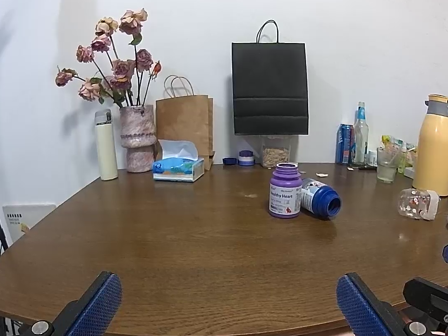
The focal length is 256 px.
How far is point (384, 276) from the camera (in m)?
0.294
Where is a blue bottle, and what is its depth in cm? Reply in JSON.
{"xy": [321, 198], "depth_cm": 45.6}
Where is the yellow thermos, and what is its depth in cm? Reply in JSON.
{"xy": [436, 147], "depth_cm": 56.0}
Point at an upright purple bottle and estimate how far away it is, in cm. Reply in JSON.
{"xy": [285, 196], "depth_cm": 46.5}
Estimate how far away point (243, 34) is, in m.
0.795
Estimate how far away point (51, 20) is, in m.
0.689
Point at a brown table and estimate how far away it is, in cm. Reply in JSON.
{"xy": [209, 259], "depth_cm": 35.9}
